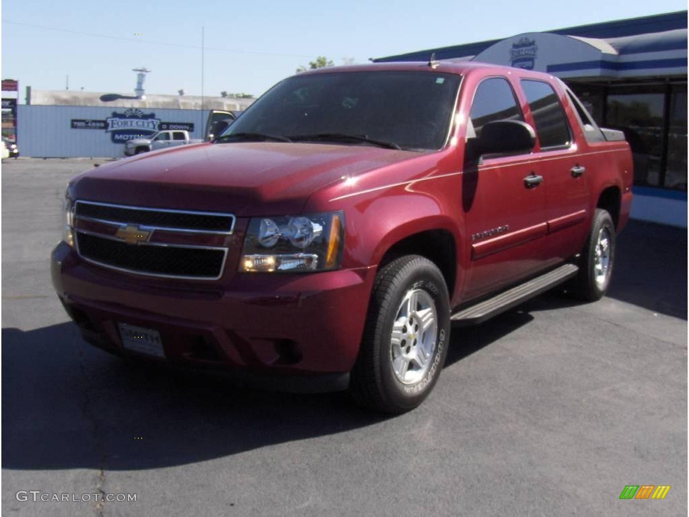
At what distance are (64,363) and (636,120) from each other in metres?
11.6

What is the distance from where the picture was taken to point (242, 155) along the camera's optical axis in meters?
4.27

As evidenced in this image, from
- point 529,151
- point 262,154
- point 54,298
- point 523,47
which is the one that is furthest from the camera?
point 523,47

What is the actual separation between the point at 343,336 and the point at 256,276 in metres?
0.49

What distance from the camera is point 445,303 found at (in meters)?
4.34

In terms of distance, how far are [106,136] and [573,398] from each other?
147ft

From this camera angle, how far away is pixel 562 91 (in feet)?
20.6

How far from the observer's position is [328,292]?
3.50 meters

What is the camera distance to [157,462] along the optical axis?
11.6ft

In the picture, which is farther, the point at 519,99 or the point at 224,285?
the point at 519,99

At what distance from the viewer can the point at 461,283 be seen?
4.61m

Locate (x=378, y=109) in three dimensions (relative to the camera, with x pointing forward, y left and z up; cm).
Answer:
(480, -21, 93)

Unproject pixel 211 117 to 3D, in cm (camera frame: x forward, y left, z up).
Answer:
(923, 159, 169)

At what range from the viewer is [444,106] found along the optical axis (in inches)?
186

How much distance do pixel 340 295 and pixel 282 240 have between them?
1.20 ft

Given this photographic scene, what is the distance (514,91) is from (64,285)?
3291mm

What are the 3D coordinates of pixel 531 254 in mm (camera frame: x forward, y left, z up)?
(5441, -1321, 31)

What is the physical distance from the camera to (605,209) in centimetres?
708

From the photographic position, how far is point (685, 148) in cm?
1285

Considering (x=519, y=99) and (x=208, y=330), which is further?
(x=519, y=99)

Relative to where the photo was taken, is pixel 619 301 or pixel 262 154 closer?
pixel 262 154

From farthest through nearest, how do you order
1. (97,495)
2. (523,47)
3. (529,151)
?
(523,47)
(529,151)
(97,495)

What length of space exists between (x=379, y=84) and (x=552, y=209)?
1618 millimetres
